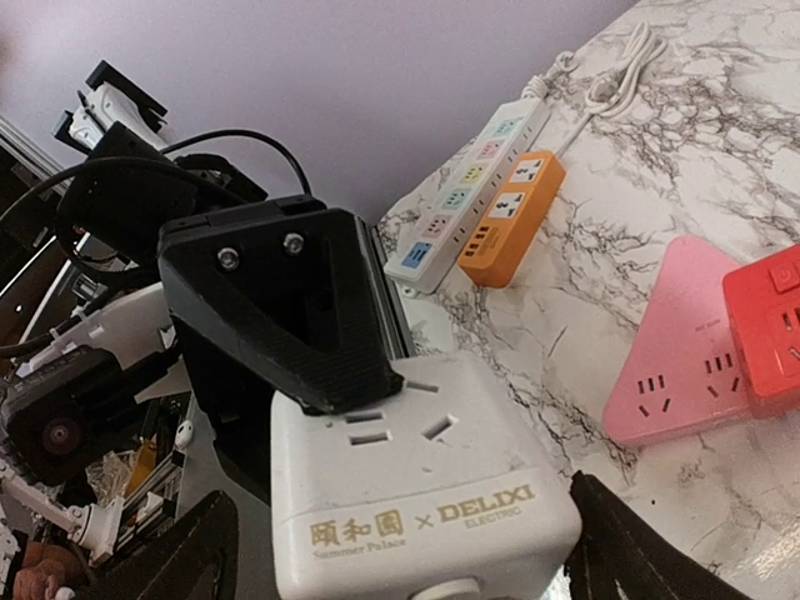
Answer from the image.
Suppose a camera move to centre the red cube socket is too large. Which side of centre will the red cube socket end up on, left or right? left
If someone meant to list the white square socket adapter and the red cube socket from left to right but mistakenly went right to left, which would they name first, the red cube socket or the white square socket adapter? the red cube socket
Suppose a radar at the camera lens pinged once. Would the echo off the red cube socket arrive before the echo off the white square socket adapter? no
